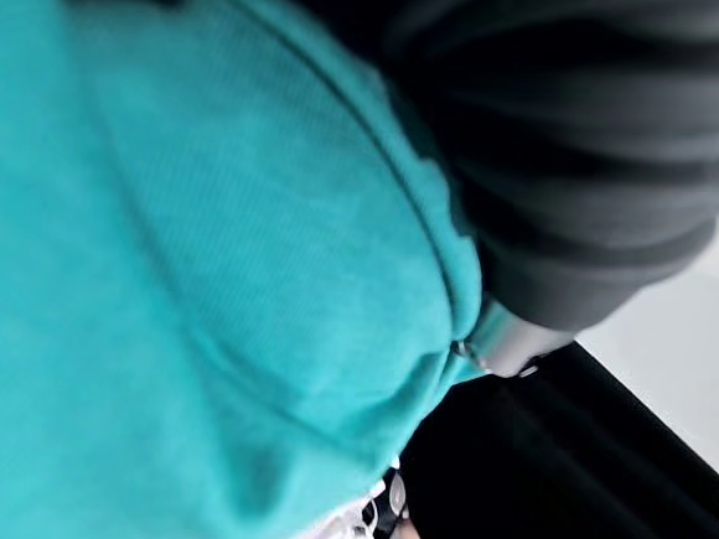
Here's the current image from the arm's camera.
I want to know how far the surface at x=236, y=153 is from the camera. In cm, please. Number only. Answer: 6.7
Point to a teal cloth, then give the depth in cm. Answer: x=207, y=285, 7.0 centimetres
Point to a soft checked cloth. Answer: No soft checked cloth visible
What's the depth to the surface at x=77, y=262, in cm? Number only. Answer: 6.1
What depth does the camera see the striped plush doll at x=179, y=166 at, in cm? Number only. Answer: Not found
